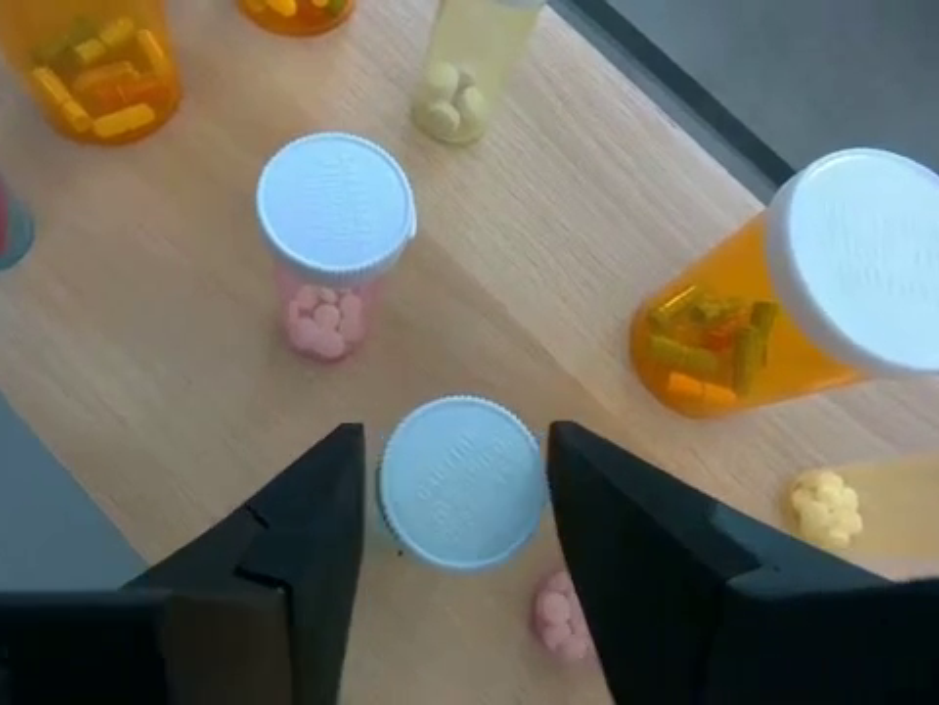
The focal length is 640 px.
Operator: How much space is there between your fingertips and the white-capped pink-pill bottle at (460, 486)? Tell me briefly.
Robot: approx 1.1 cm
